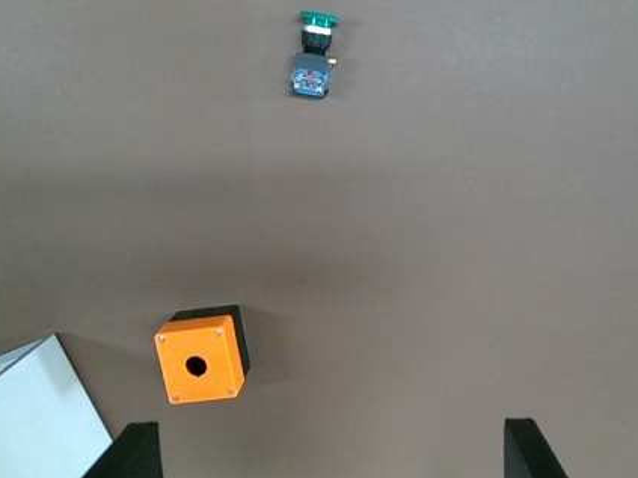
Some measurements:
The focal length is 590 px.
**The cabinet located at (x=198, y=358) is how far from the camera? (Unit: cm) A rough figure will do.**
63

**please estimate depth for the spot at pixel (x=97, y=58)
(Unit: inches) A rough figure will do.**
24

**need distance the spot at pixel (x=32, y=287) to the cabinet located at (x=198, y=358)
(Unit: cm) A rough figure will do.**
21

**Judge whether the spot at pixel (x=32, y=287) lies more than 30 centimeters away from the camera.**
yes

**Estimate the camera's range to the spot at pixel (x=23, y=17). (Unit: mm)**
604

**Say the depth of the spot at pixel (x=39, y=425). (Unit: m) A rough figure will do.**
0.63

